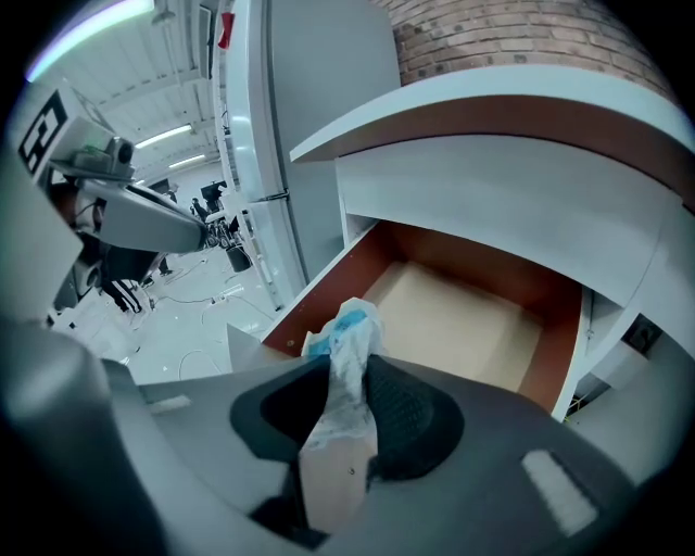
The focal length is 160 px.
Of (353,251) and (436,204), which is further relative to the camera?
(353,251)

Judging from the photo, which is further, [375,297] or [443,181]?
[375,297]

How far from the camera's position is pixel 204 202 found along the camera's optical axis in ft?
7.728

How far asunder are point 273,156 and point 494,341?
49.9cm

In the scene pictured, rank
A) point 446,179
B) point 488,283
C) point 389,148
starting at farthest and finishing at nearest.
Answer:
point 488,283
point 389,148
point 446,179

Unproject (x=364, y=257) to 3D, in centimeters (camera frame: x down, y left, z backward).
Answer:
(-2.8, -2.2, -26.5)

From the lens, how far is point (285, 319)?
0.215 meters

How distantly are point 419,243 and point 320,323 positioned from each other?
20.6 centimetres

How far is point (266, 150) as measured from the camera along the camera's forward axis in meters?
0.272

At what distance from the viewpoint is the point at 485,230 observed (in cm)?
9.6

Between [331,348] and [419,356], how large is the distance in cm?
15.0

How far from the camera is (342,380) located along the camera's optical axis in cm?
9.5

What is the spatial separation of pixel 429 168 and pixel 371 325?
127mm

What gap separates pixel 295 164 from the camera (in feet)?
1.062

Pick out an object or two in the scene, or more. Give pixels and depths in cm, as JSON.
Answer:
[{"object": "open drawer", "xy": [460, 315], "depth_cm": 20.1}]

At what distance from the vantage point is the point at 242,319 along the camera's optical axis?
0.957 m

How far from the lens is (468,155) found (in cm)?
8.2

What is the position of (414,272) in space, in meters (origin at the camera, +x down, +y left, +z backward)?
(-0.005, -0.112, -0.280)
